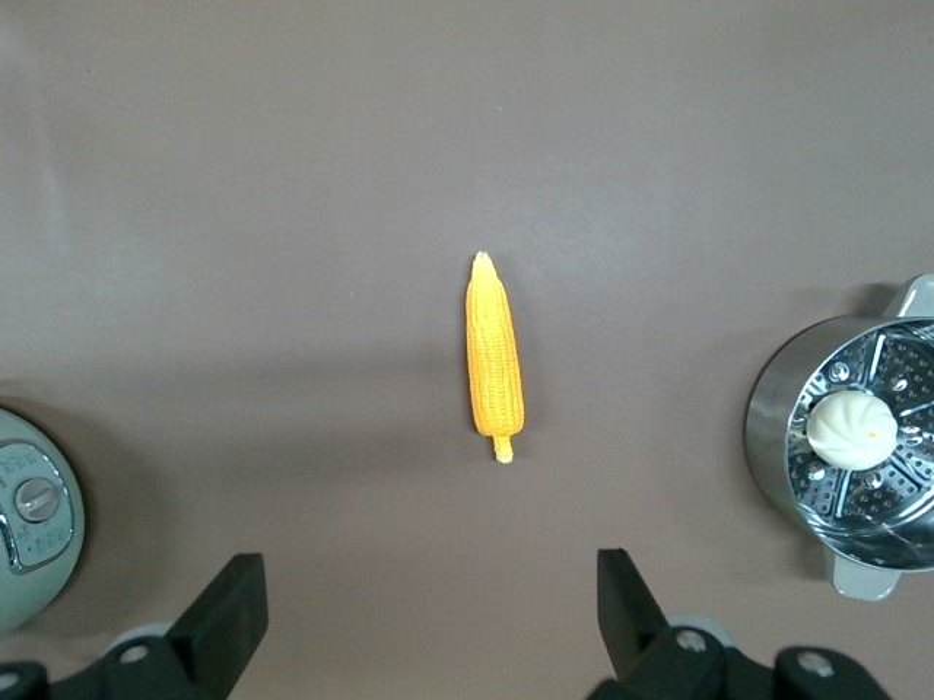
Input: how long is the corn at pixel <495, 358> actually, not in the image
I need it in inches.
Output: 8.3 inches.
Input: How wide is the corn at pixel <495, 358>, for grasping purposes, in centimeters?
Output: 5.1 centimeters.
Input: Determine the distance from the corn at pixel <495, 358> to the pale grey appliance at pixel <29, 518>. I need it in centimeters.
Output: 44.7 centimeters.
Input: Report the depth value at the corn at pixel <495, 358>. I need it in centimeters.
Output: 53.8 centimeters.
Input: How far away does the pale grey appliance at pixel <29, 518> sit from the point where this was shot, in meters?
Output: 0.505 meters.
